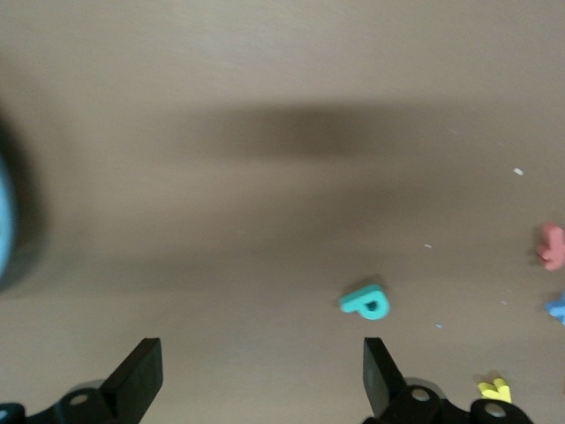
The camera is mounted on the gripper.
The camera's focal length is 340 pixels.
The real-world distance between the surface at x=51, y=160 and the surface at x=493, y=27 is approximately 269mm.
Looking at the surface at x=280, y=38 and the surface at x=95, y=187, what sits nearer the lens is the surface at x=280, y=38.
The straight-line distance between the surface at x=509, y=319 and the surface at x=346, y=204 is 168mm.
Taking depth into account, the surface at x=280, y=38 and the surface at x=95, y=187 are 147mm apart.
